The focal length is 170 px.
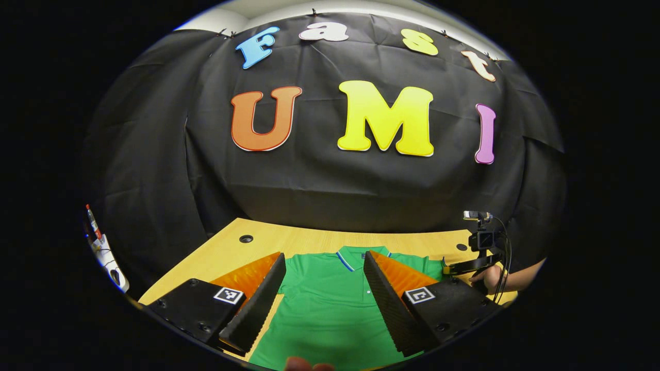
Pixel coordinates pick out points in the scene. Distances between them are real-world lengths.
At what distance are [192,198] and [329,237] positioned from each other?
63.7 cm

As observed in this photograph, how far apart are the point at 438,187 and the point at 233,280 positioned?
651mm

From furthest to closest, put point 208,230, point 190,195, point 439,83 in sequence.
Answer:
1. point 208,230
2. point 190,195
3. point 439,83

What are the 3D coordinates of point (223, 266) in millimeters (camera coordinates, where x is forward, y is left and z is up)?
(357, 306, -252)

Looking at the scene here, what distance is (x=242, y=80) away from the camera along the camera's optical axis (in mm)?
472

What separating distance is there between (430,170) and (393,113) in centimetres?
26.3

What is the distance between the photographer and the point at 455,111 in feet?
1.403

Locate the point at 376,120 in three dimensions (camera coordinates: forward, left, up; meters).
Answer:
(0.487, -0.155, 0.259)

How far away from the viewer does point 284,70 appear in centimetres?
45.7

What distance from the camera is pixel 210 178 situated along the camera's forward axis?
0.591 m

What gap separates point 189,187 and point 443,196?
41.84 inches

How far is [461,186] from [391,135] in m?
0.368

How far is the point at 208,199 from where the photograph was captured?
61.7 centimetres

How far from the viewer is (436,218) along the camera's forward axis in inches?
21.85

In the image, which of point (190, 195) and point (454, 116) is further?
point (190, 195)

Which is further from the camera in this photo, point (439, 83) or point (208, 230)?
point (208, 230)

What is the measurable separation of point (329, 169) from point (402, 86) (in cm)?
44.2

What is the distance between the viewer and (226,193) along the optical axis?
631mm

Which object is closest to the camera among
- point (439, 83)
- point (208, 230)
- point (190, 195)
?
point (439, 83)

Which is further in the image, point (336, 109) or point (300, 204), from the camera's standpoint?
point (300, 204)

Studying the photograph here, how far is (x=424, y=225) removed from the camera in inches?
22.79

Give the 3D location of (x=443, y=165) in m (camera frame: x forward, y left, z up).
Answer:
(0.496, -0.421, 0.101)

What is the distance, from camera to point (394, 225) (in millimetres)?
595
